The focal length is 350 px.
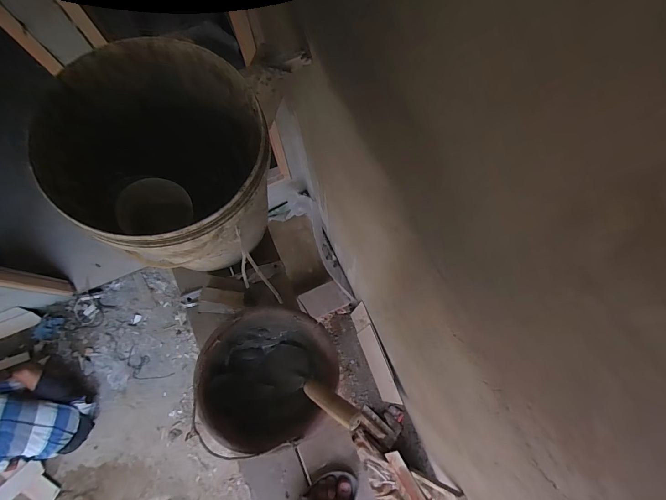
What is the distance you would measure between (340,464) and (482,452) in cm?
54.5

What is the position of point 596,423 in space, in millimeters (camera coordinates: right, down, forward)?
(338, 222, 448)

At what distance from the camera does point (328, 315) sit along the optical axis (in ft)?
8.877

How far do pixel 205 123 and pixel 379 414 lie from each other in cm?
242.8

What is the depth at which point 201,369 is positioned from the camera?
0.617 meters

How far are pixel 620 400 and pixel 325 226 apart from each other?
234.1cm

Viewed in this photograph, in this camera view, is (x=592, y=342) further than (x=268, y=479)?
No

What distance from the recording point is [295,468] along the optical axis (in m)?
0.744

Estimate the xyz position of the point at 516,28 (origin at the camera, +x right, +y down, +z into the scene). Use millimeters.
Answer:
(272, -330, 519)

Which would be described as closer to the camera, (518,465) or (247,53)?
(518,465)

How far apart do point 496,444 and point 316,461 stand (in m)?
0.473

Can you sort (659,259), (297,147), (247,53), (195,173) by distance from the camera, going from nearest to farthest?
(659,259), (195,173), (247,53), (297,147)

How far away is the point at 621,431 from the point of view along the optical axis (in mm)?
411

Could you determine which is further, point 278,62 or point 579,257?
point 278,62

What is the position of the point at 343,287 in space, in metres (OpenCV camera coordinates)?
(0.081, 0.279, 2.624)

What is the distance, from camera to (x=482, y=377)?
0.767 meters

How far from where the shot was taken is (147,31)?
4.289 feet

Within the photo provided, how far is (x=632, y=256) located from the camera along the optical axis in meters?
0.299

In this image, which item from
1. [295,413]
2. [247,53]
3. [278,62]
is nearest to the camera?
[295,413]

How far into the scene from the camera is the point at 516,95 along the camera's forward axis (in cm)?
41.6

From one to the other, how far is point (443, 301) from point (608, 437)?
400 millimetres

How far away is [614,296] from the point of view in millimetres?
335

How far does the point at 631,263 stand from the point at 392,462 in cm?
244.6
